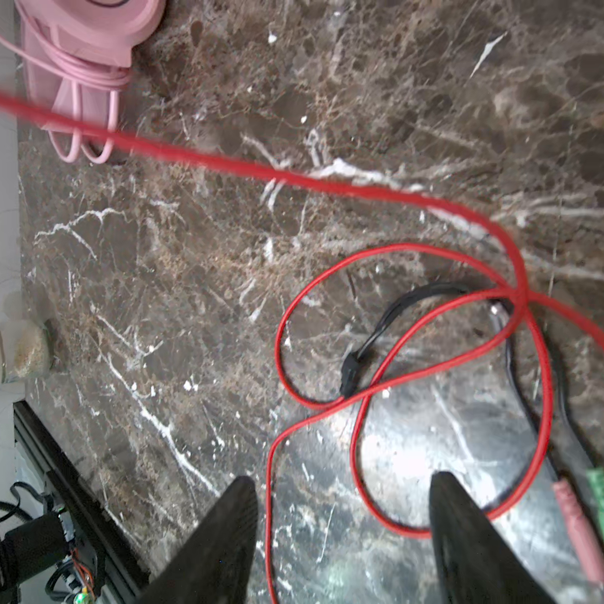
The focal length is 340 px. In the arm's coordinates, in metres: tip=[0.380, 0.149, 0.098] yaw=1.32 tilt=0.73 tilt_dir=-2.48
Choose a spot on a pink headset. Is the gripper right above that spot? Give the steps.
Pink headset: at (80, 36)
Spot straight below the gripper: (441, 402)
Error right in the image ≈ -0.243 m
Error up in the image ≈ 0.221 m
Image right, in the arm's axes = (cos(yaw), sin(yaw)) = (cos(1.32), sin(1.32)) = (0.248, 0.969)
Image up, in the arm's axes = (-sin(yaw), cos(yaw)) = (-0.969, 0.248)
Move = error right * image right + error up * image up = -0.243 * (0.248, 0.969) + 0.221 * (-0.969, 0.248) = (-0.274, -0.181) m
Goal = tip + move = (0.380, 0.149) + (-0.274, -0.181) = (0.106, -0.032) m
Distance to move = sqrt((-0.274)^2 + (-0.181)^2) = 0.328 m
Lined up (within 0.02 m)? 0.328 >= 0.02, so no
